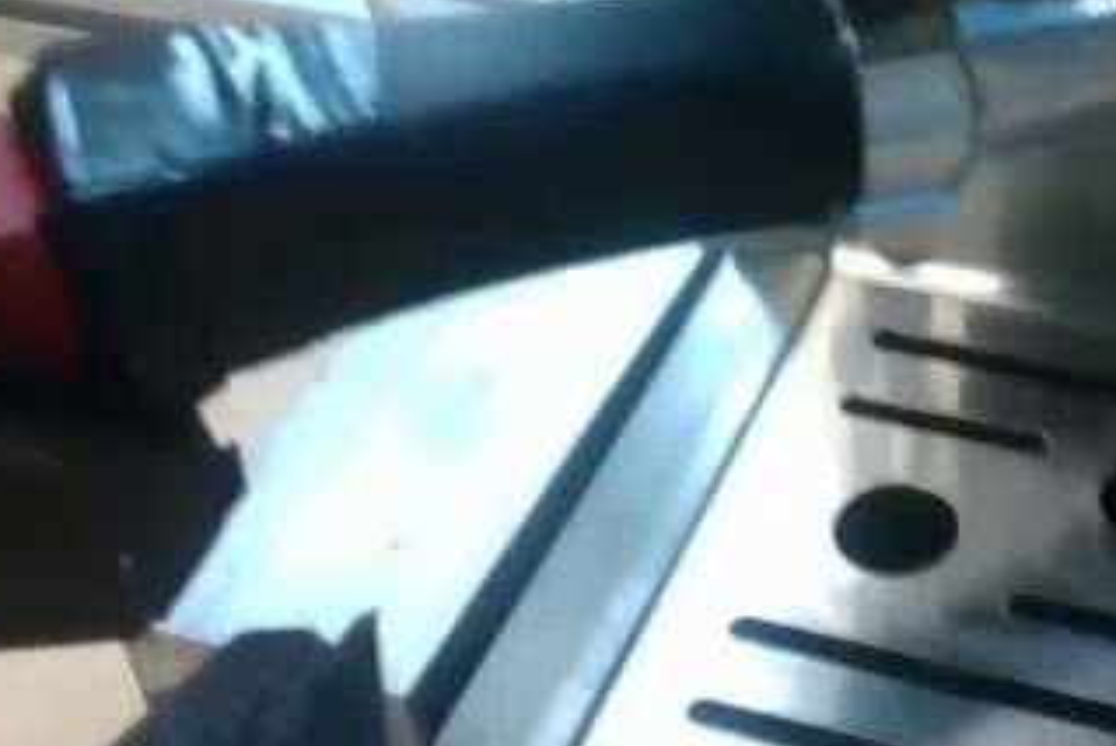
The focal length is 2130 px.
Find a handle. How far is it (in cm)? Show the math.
Location: (260, 187)
Edges: (55, 242), (840, 23)
Apparent size = sqrt((840 - 55)^2 + (242 - 23)^2) = 815 px
True size: about 7.1 cm
Depth = focal length * true size / apparent size = 2130 * 7.1 / 815 = 18.6 cm
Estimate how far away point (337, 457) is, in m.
0.345
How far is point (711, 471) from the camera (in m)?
0.332
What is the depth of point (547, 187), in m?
0.190
